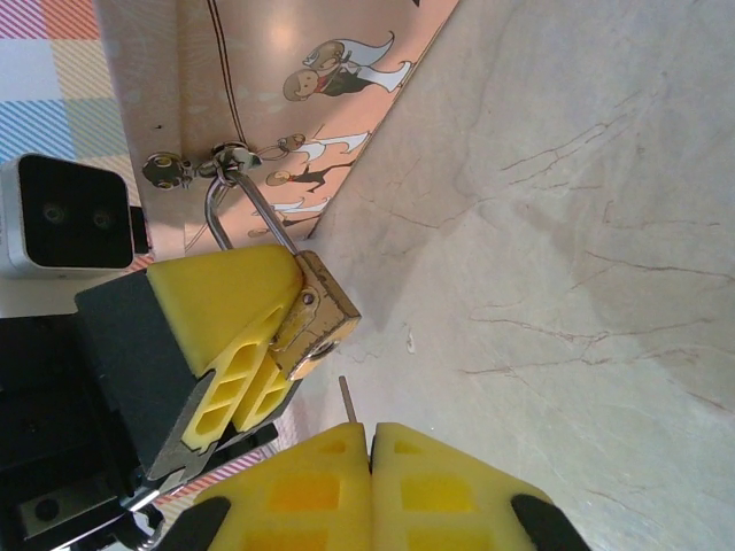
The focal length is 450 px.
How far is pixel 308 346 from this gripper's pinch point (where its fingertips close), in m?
0.040

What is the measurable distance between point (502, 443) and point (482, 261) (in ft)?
0.191

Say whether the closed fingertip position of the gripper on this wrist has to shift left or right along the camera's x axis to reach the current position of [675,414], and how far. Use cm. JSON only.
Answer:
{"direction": "right", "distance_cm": 6.1}

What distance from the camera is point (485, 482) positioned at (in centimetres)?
6.6

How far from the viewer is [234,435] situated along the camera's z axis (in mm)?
154

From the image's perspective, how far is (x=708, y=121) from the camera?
7.4cm

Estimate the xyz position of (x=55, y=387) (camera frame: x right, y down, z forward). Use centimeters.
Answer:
(-9.3, 3.4, 13.6)

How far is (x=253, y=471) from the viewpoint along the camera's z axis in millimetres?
71

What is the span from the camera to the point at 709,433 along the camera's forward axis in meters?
0.084

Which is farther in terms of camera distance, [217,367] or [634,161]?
[217,367]

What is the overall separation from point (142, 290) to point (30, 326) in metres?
0.047

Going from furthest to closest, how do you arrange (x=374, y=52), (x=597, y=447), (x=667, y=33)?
(x=374, y=52), (x=597, y=447), (x=667, y=33)

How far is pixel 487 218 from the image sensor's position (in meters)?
0.127

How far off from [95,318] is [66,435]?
0.035 meters

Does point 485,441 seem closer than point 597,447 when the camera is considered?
No

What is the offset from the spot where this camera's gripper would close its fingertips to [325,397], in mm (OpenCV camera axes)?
(-27, 48, 218)

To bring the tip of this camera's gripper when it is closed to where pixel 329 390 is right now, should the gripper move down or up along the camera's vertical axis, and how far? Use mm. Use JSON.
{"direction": "down", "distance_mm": 40}

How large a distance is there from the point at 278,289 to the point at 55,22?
2.515 ft

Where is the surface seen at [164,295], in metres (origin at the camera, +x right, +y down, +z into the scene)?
(-0.052, 0.005, 0.119)

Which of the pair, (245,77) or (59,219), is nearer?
(245,77)

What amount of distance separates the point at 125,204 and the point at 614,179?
17.6cm

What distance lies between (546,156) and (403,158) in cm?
6.4

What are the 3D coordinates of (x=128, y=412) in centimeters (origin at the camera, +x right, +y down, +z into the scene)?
(-6.5, 3.8, 12.5)

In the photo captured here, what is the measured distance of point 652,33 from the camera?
7.8 centimetres

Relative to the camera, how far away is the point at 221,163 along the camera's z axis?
0.483 ft

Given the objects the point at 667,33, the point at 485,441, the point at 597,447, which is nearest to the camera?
the point at 667,33

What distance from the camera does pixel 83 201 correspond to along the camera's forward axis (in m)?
0.169
